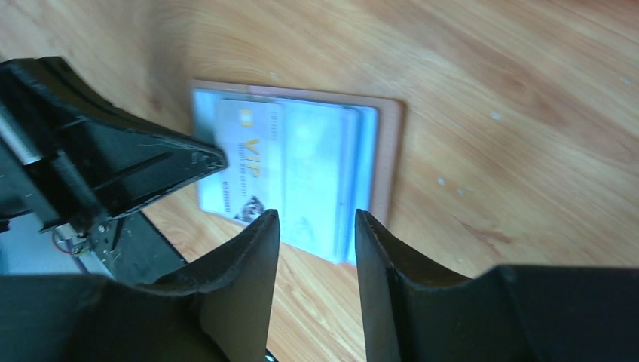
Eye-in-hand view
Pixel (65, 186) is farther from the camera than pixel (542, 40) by 2.2 inches.
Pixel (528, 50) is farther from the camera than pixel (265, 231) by 0.9 inches.
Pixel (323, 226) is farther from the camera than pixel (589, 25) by 2.9 inches.
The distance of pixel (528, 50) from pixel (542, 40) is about 0.2 inches.
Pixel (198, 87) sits 9.3 inches from the camera.
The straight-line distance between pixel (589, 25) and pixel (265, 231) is 5.7 inches.
